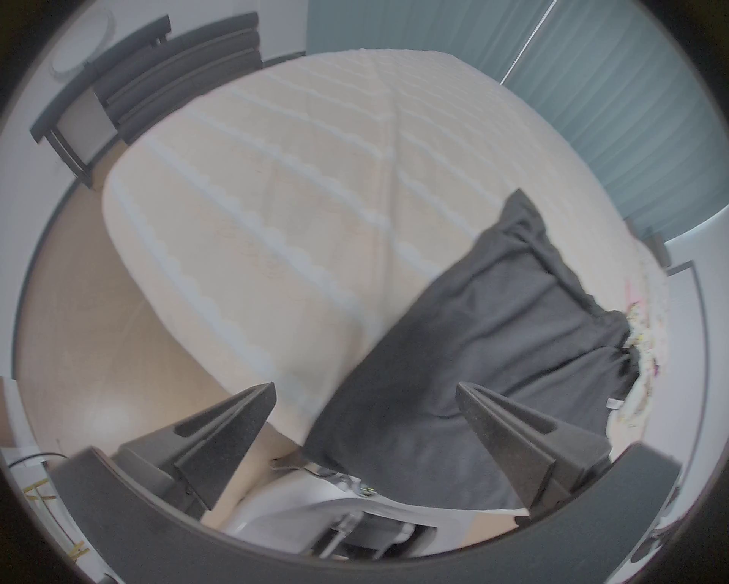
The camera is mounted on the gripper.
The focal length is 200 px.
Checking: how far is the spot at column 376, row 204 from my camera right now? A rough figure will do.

approximately 18 cm

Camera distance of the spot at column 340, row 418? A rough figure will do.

approximately 13 cm

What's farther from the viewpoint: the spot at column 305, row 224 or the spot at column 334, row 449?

the spot at column 305, row 224

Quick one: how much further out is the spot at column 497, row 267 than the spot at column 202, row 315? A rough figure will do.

approximately 6 cm

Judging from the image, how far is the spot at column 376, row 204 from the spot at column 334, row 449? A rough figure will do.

approximately 21 cm

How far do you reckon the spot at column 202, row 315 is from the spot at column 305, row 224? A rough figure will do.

approximately 12 cm

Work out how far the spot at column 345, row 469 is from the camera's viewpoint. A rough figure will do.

approximately 12 cm

